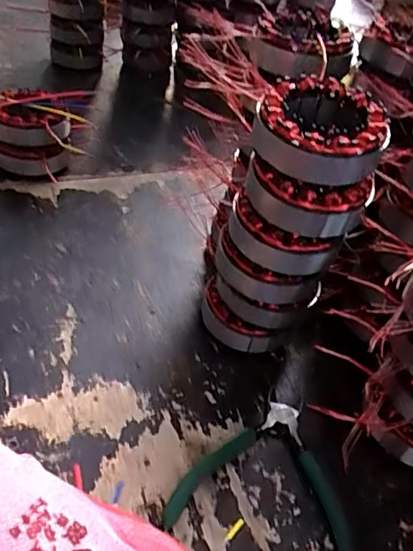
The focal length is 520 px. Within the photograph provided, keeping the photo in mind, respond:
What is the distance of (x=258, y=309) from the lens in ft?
1.420

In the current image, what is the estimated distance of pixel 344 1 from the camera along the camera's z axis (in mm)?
1436

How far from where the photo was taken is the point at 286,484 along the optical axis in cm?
39.4

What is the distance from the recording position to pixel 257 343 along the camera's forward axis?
0.462 meters

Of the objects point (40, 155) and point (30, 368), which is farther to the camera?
point (40, 155)

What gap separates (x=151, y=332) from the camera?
48.3 centimetres

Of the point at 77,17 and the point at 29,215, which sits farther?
the point at 77,17

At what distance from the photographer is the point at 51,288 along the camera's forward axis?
50.0 centimetres

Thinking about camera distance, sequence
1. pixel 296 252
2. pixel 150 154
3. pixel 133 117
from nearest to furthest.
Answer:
1. pixel 296 252
2. pixel 150 154
3. pixel 133 117

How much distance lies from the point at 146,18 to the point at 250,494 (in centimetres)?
76.7

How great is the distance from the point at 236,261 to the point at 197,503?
17.7 cm

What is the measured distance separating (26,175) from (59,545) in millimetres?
483

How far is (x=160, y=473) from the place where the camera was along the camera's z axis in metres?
0.386

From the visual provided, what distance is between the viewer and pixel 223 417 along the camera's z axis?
0.430m

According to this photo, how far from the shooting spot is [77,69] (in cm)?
88.8

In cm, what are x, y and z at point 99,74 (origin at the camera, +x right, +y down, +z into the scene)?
(-19.2, -36.1, 92.6)

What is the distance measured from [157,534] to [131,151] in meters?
0.545

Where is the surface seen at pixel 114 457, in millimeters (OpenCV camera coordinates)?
(-68, 134, 388)

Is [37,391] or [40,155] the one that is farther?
[40,155]

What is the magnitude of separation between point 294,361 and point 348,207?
0.620 feet

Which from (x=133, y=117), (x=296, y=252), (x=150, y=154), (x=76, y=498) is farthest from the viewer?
(x=133, y=117)

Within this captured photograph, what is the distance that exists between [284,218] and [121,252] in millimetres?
257

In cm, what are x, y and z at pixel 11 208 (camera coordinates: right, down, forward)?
(-22.2, -7.6, 59.4)
